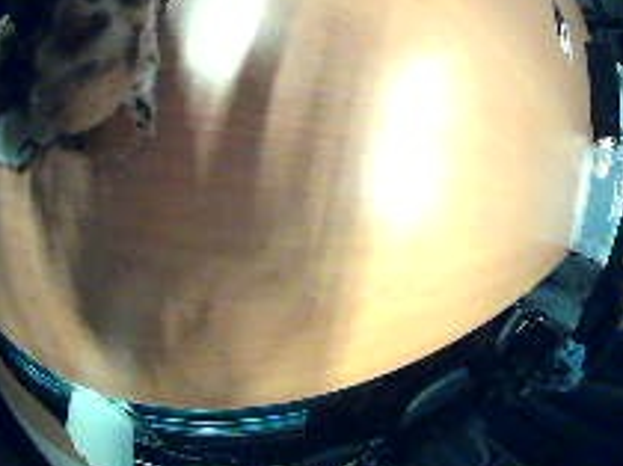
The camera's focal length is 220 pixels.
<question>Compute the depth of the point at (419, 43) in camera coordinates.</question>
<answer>4.5 inches.</answer>
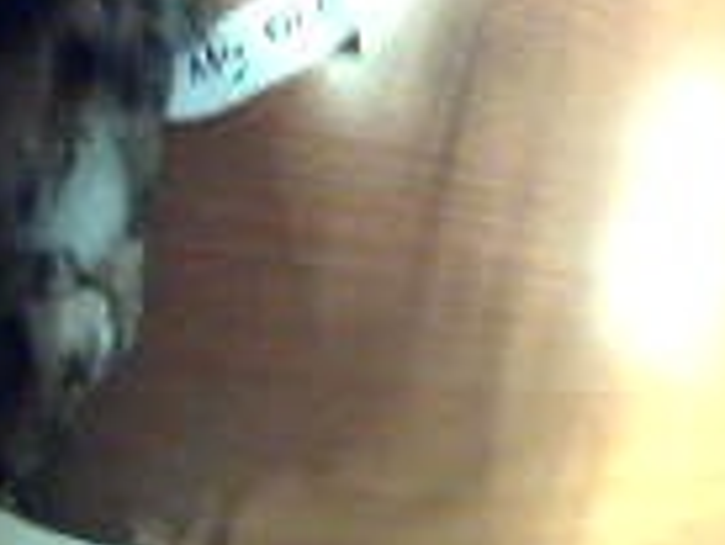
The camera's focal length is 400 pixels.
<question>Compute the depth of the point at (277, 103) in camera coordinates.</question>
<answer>3.7 inches.</answer>
